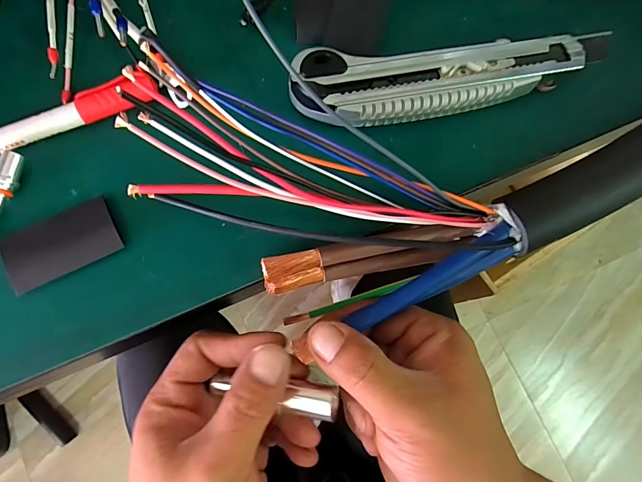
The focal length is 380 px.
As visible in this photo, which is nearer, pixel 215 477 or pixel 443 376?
pixel 215 477

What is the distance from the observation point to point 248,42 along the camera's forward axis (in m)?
0.220

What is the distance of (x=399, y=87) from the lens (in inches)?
7.83

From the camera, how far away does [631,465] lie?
102.0 cm

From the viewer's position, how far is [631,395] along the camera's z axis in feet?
3.498

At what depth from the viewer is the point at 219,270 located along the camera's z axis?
0.184 metres

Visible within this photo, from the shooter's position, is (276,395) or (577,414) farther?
(577,414)

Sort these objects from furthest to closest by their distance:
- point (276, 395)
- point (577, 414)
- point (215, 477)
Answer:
point (577, 414) > point (276, 395) > point (215, 477)

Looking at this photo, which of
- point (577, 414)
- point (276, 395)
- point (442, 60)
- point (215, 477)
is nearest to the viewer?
point (215, 477)

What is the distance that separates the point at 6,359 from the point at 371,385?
0.168 meters

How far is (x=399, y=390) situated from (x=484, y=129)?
150 millimetres

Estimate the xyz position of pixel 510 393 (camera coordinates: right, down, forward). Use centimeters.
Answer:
(49.2, 40.6, 101.7)

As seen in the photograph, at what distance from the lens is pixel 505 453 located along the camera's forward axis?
17.2 cm

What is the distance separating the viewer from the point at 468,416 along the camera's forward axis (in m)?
0.164

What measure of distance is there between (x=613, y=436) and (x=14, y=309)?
135.0cm

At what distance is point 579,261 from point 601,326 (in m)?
0.181

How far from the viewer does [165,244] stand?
18.3 cm

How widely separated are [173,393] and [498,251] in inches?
6.85

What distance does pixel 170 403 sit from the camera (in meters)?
0.172

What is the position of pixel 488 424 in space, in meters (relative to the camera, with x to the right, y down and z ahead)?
(0.073, 0.081, 0.168)

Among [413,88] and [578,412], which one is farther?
[578,412]

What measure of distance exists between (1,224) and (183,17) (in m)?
0.144

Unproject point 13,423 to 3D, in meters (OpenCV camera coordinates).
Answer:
(-0.739, 0.437, 0.833)
